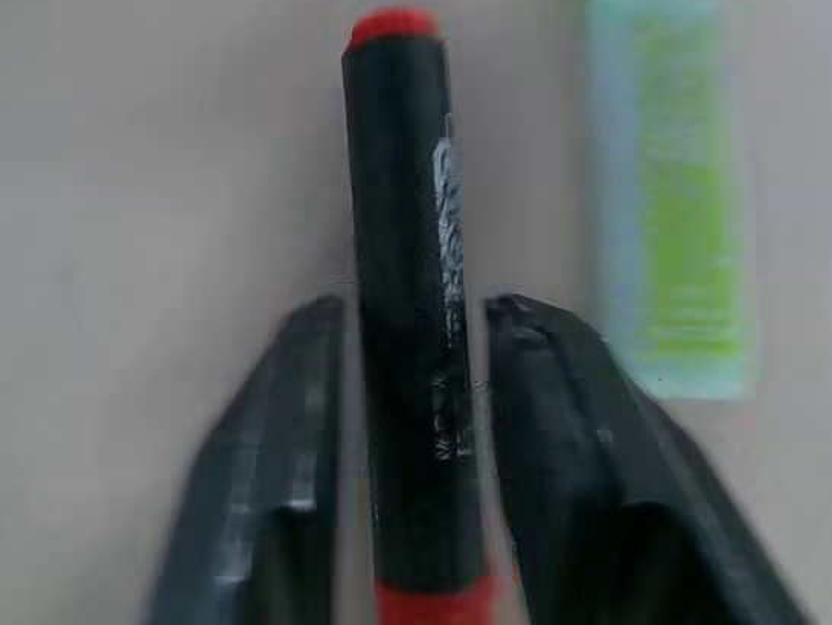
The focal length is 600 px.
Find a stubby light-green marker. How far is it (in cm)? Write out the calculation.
Pixel: (672, 281)
Endpoints: (594, 147), (729, 142)
Apparent span = sqrt((729 - 594)^2 + (147 - 142)^2) = 135 px
Real span ≈ 2.5 cm
Depth = focal length * real span / apparent span = 600 * 2.5 / 135 = 11.1 cm
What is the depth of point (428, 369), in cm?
9.2
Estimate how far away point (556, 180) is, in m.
0.110
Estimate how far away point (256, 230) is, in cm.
11.1
